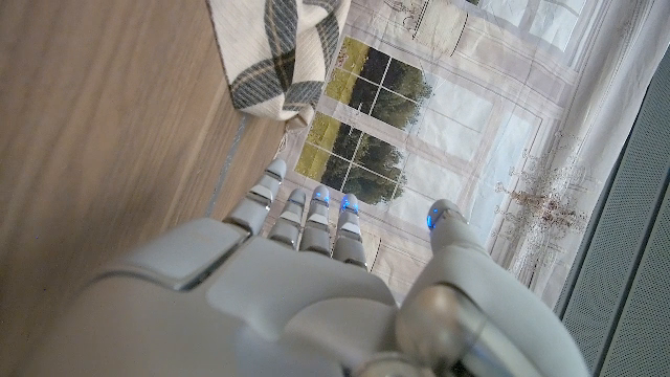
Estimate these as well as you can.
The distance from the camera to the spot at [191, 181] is 0.24 m.
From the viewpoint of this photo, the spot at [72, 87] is 0.11 m away.
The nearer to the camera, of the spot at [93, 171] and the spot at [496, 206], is the spot at [93, 171].
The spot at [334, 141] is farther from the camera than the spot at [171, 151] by 0.40 m.
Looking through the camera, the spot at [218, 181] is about 0.30 m away.
